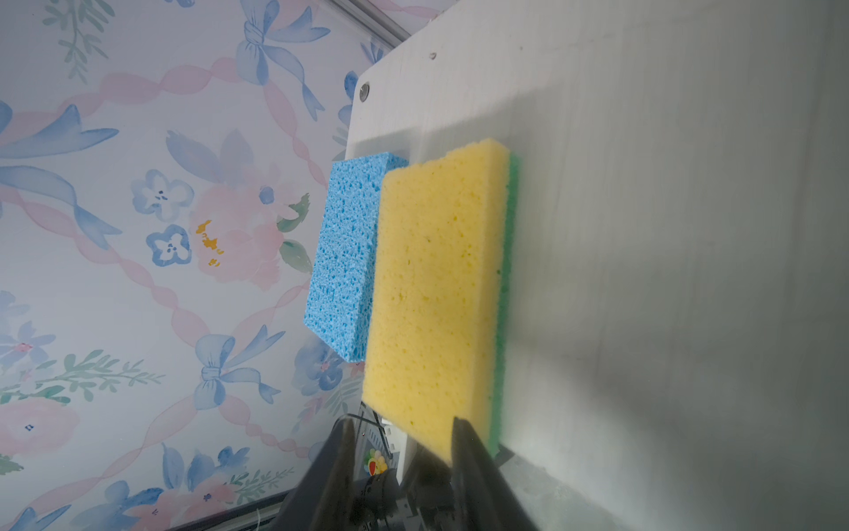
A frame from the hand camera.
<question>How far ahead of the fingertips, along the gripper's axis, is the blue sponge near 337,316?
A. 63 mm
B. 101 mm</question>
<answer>B.</answer>
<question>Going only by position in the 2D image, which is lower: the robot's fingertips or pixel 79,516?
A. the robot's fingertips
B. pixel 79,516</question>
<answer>B.</answer>
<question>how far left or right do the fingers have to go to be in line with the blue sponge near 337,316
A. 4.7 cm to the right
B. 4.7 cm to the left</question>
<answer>B.</answer>
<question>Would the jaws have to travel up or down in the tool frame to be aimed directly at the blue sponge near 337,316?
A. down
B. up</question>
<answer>A.</answer>
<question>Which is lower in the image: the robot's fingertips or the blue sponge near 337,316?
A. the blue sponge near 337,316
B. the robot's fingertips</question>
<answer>B.</answer>
